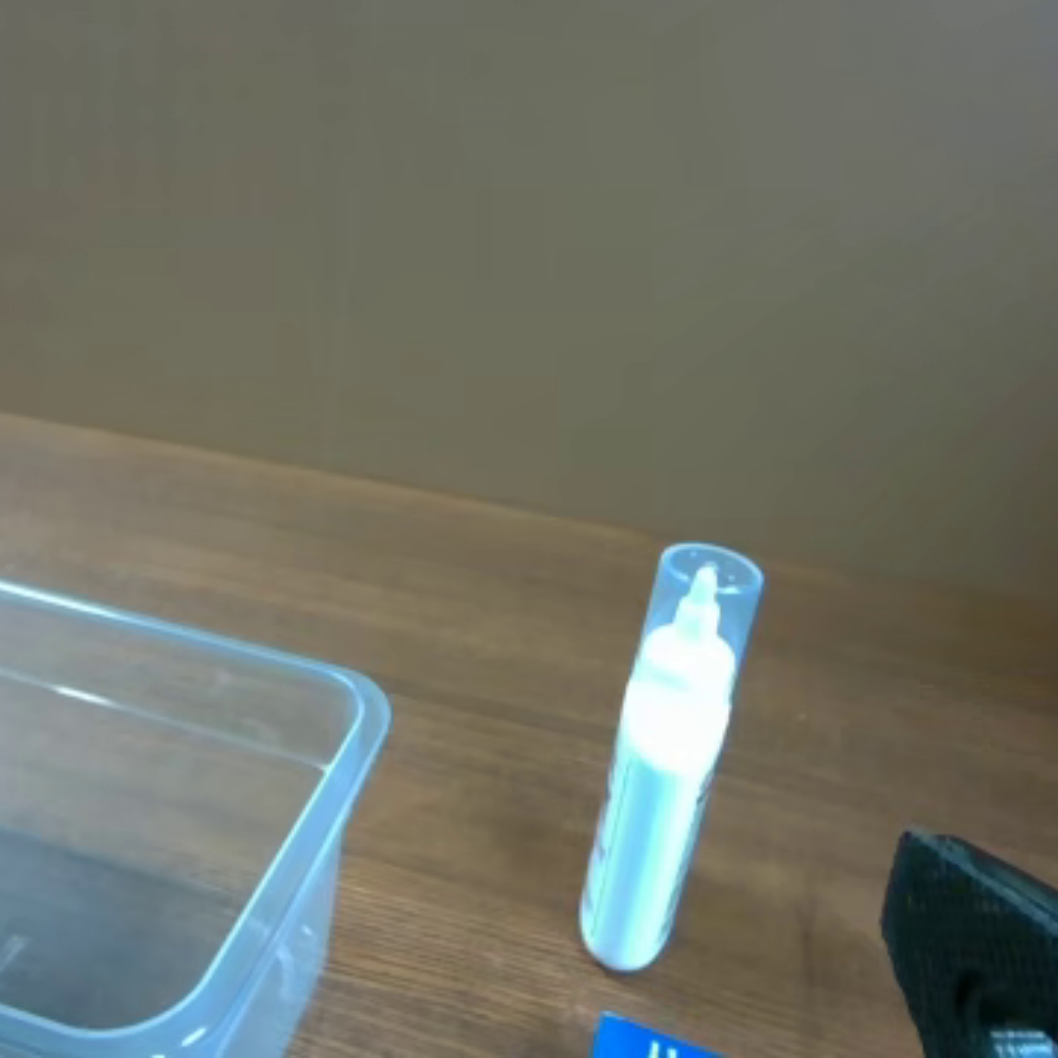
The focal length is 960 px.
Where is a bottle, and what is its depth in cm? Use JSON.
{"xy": [703, 606], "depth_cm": 26.9}
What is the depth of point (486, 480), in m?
0.626
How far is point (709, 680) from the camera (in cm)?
27.2
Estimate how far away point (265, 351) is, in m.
0.623
